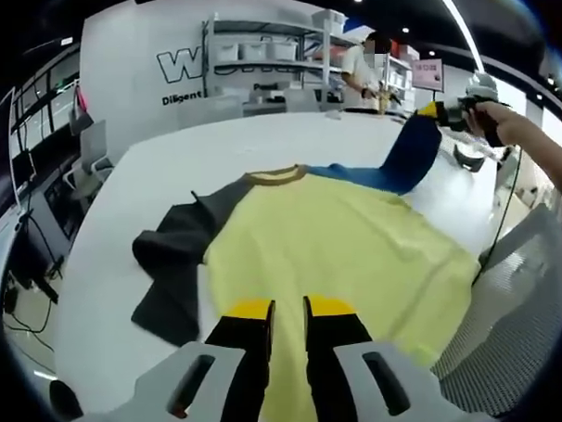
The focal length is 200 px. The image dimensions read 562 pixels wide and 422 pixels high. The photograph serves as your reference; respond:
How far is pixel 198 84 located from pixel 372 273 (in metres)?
2.75

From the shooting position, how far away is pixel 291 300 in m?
0.18

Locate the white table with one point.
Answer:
(196,164)

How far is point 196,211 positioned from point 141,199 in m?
0.17

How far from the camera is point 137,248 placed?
0.653ft

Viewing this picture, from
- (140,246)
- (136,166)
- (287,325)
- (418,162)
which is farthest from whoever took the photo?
(136,166)

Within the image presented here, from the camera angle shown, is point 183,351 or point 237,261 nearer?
point 183,351

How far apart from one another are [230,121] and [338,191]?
2.789 ft

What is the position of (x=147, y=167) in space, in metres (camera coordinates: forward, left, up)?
(0.500, 0.415, 0.135)

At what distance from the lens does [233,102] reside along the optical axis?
1185 millimetres

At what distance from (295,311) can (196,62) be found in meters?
2.81

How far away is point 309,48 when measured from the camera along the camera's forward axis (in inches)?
93.63

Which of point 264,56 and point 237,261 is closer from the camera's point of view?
point 237,261

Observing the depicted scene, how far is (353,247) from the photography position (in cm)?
24.2

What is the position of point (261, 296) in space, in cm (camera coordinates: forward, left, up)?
(18.9, 2.0, -8.8)

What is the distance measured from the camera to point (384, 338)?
0.14 m

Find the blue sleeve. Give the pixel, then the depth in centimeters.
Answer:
(411, 155), 34.5 centimeters

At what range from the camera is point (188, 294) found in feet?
0.60

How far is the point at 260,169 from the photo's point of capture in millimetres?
442
